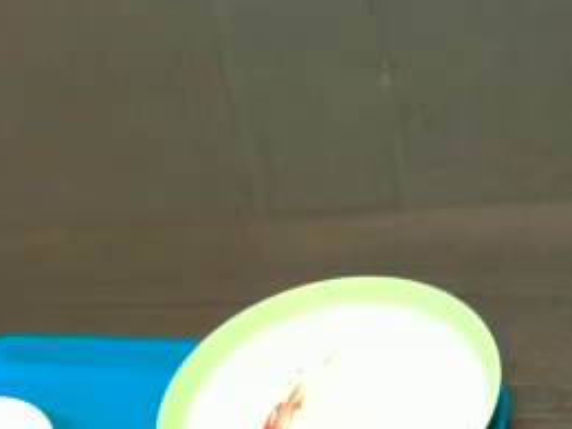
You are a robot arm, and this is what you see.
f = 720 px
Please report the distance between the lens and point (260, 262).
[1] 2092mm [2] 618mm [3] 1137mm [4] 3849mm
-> 2
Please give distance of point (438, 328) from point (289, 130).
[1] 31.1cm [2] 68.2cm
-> 1
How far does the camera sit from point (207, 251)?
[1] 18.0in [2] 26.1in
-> 2
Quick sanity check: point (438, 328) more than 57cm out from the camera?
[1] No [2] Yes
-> 1
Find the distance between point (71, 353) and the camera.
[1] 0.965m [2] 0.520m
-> 2
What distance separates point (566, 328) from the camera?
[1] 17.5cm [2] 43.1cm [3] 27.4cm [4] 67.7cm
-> 2
